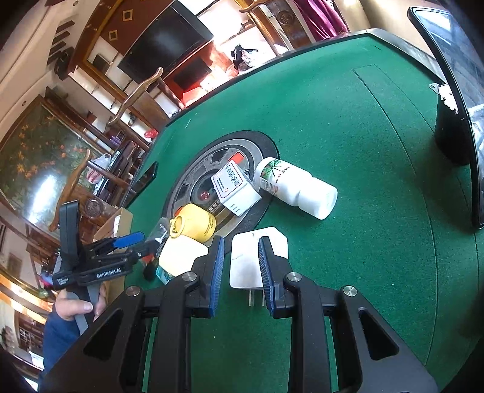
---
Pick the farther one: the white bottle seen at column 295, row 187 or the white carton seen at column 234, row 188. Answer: The white carton
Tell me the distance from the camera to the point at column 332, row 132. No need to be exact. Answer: 19 cm
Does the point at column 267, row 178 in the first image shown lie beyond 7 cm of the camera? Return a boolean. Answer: True
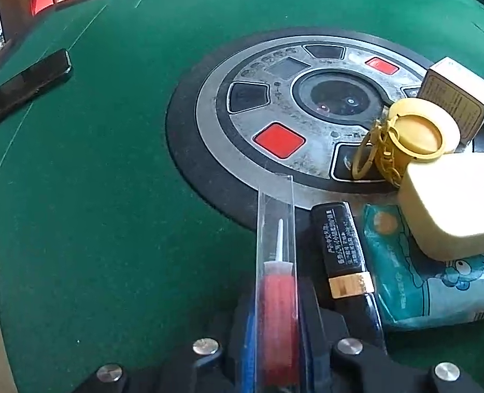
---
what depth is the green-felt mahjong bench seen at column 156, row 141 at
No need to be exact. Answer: 19 cm
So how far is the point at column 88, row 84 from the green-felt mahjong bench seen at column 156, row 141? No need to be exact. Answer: 12 cm
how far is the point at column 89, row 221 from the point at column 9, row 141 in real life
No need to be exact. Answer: 14 cm
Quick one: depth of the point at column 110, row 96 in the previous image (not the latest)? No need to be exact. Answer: 218 cm
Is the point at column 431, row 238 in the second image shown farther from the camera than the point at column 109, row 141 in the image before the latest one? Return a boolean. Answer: False
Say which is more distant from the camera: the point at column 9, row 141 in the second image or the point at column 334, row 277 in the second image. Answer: The point at column 9, row 141 in the second image
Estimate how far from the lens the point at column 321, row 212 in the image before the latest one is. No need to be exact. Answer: 14 cm
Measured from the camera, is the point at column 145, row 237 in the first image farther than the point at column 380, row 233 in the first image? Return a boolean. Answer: True
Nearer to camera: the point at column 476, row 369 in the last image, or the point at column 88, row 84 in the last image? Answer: The point at column 476, row 369 in the last image
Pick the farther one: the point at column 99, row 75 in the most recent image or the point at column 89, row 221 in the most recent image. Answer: The point at column 99, row 75 in the most recent image
